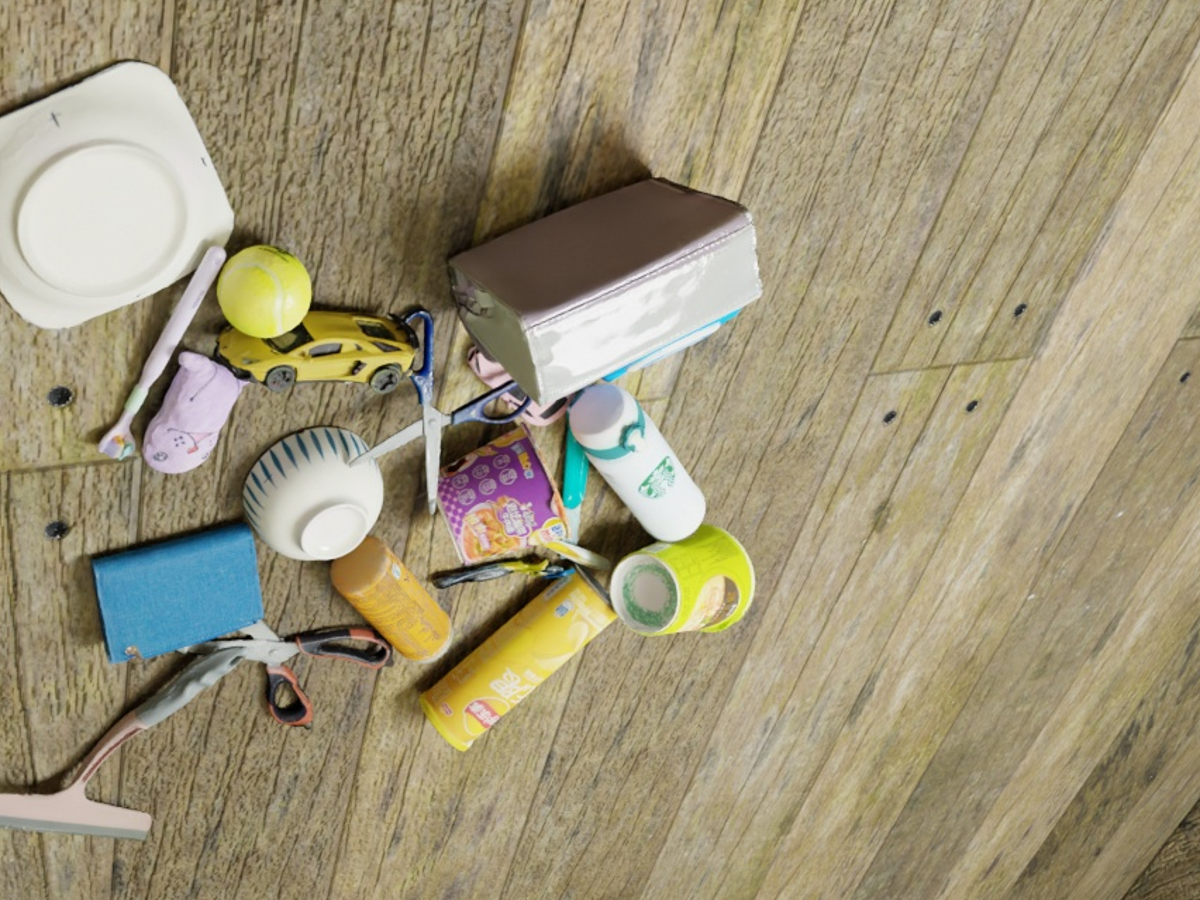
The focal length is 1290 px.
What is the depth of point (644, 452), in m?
1.14
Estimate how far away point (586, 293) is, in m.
0.94
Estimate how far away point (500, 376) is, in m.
1.08
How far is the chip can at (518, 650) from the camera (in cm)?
129.2
